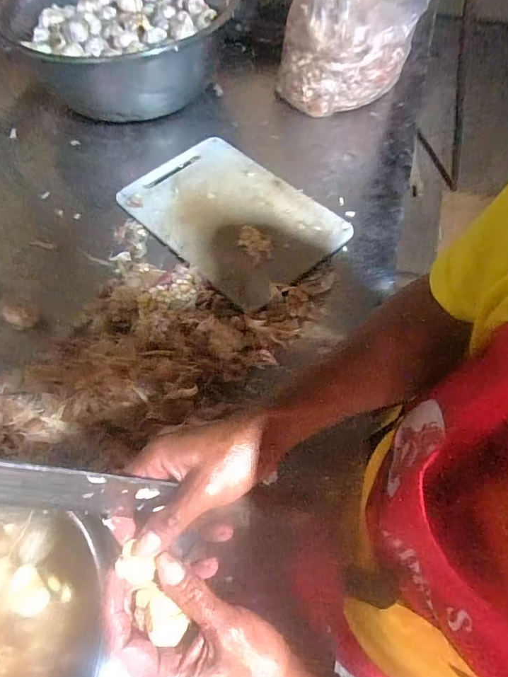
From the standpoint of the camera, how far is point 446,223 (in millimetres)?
1725

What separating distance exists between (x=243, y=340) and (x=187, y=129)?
1.710 feet

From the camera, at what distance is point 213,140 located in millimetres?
785

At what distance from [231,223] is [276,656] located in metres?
0.569

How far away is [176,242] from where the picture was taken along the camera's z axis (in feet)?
2.152

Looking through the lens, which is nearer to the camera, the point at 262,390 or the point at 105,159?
the point at 262,390

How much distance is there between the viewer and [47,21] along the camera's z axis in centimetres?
80.8

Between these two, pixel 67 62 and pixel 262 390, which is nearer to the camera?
pixel 262 390

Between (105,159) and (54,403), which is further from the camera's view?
(105,159)

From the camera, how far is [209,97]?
2.787ft

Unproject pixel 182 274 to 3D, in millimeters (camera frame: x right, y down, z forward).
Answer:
(-108, -96, 627)

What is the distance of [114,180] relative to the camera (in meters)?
0.833

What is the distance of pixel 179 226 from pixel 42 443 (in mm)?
381

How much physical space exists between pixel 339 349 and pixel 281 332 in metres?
0.086

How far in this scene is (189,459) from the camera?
289 mm

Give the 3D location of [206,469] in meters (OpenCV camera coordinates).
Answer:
(-0.033, 0.090, 0.281)

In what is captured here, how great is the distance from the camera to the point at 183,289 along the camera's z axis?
0.606m

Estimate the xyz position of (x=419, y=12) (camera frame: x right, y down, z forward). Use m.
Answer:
(0.284, -0.563, 0.749)

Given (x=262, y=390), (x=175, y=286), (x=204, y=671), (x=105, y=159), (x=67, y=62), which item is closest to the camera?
(x=204, y=671)

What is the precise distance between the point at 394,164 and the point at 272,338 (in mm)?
448

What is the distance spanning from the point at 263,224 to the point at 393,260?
214 millimetres

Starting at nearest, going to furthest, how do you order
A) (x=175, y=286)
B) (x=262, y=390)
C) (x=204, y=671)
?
1. (x=204, y=671)
2. (x=262, y=390)
3. (x=175, y=286)

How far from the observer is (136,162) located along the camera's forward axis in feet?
2.711
